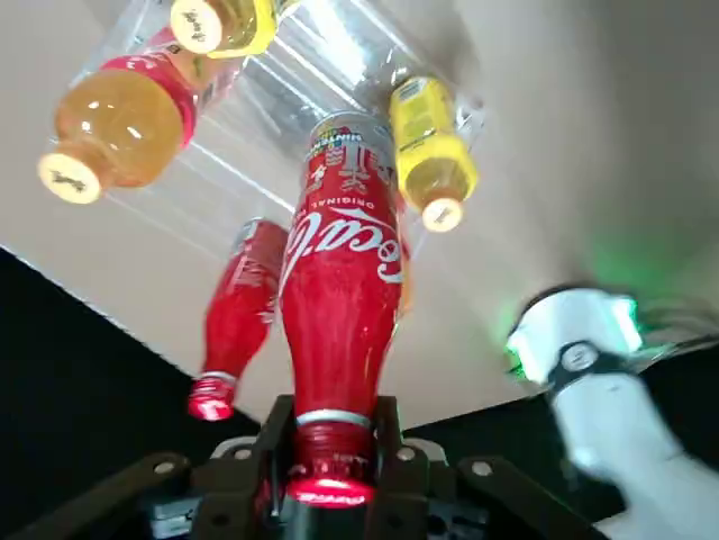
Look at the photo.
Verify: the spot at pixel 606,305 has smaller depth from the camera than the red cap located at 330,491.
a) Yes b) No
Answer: b
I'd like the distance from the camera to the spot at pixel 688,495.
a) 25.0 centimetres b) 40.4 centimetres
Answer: b
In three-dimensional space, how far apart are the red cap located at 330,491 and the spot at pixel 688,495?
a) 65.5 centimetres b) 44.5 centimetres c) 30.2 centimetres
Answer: b
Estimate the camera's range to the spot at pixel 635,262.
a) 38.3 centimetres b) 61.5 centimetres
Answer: b
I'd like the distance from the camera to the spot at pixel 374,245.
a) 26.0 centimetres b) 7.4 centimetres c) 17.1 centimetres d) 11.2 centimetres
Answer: c
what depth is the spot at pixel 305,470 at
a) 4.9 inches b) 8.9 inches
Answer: a
